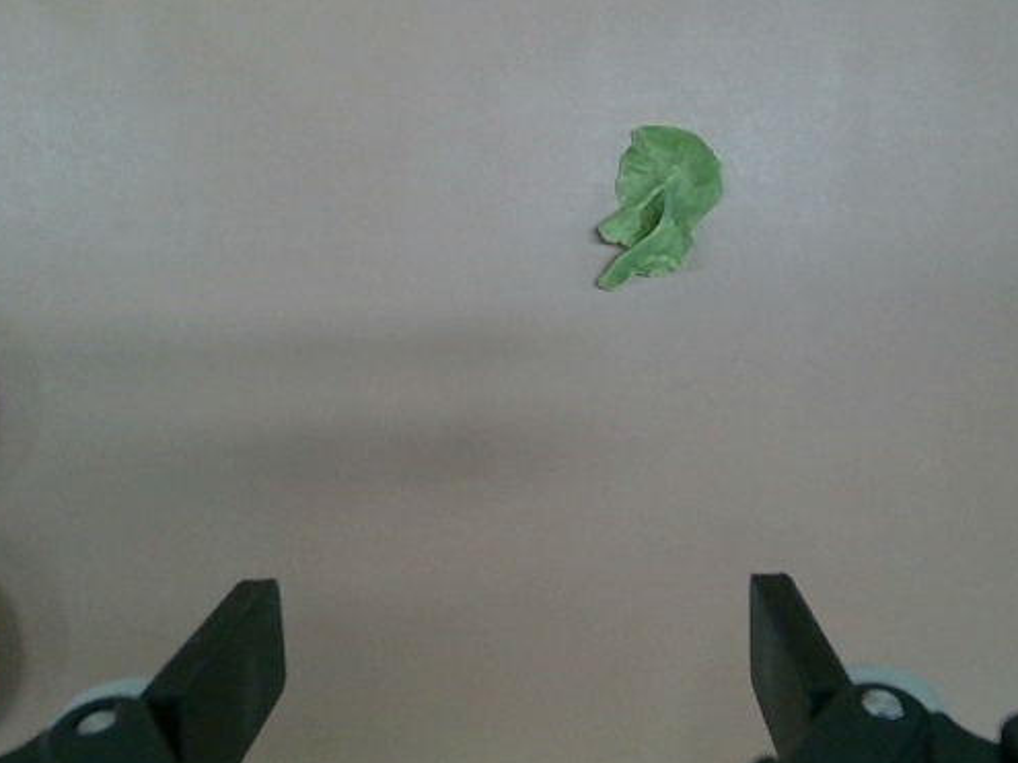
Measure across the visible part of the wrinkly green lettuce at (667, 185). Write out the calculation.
Real span ≈ 11.7 cm
Edges: (639, 274), (686, 129)
Span in pixels = √((686 − 639)² + (274 − 129)²) = 152 px
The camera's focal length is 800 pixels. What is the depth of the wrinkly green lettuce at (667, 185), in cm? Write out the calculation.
Distance = focal length × real span ÷ span in pixels = 800 × 11.7 ÷ 152 = 61.6 cm
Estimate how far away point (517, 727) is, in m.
0.66
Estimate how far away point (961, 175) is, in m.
0.62
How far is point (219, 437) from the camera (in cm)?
63.7
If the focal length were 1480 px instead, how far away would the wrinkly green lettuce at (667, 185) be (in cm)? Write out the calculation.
Distance = focal length × real span ÷ span in pixels = 1480 × 11.7 ÷ 152 = 113.9 cm
